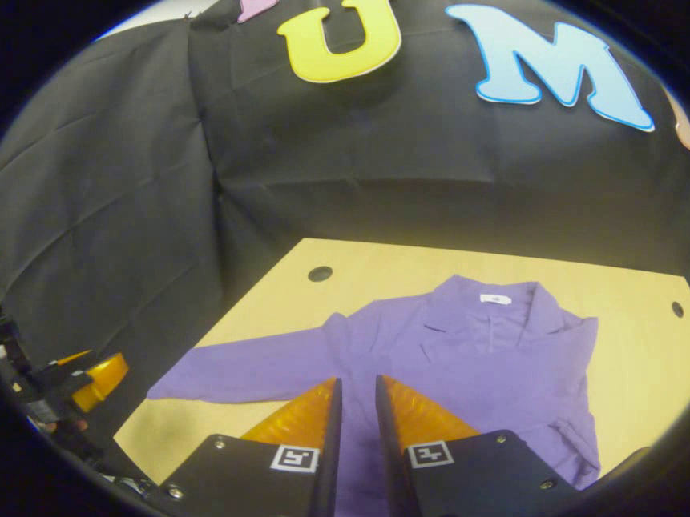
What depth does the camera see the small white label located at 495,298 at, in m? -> Maybe 0.359 m.
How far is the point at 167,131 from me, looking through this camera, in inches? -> Approximately 22.7 in.
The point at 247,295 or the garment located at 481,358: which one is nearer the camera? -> Looks like the garment located at 481,358.
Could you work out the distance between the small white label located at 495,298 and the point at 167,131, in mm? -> ~1008 mm
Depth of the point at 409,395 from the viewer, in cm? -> Estimated at 11.3 cm.
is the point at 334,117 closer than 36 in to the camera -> yes
